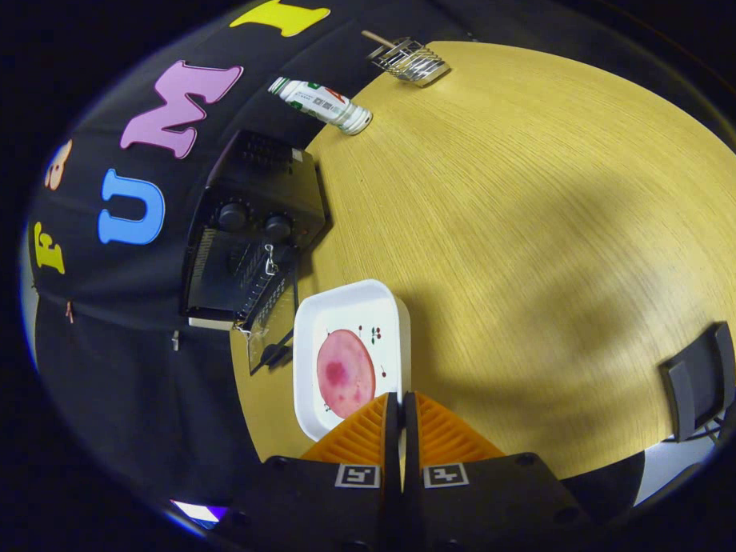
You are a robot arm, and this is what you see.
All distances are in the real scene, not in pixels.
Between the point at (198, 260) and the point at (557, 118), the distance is 47.5 cm.
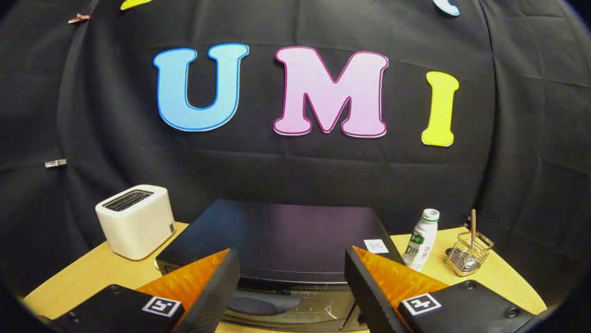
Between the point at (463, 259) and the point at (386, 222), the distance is 39.8 cm.
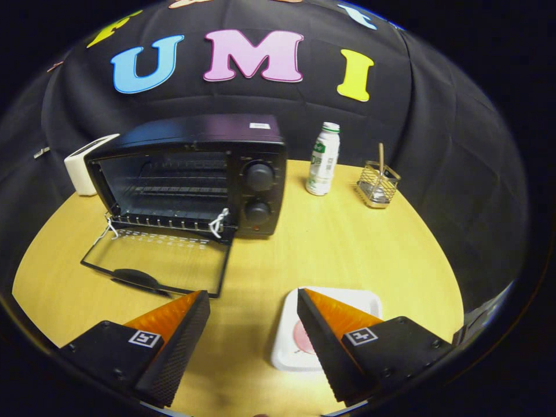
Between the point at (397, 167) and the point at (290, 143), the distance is 60.7 cm.
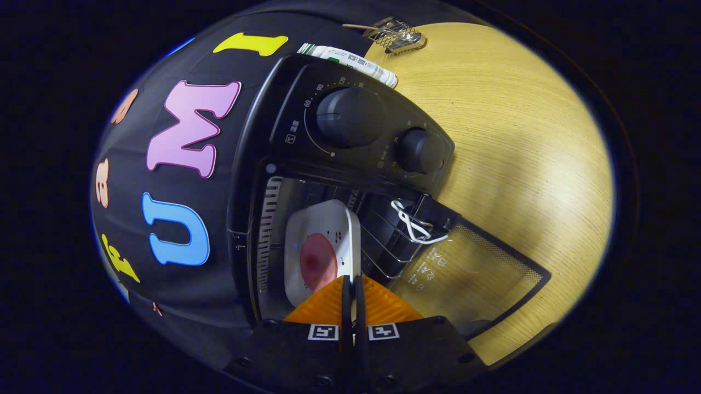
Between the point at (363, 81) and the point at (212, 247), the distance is 72.5 cm.
